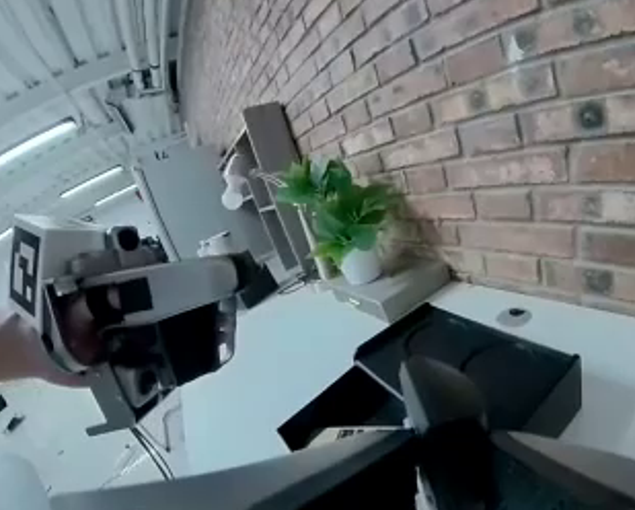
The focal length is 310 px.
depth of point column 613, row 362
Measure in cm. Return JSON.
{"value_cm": 24.4}
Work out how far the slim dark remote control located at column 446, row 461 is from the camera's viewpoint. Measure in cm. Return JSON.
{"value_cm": 8.4}
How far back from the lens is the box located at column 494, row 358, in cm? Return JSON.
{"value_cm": 28.0}
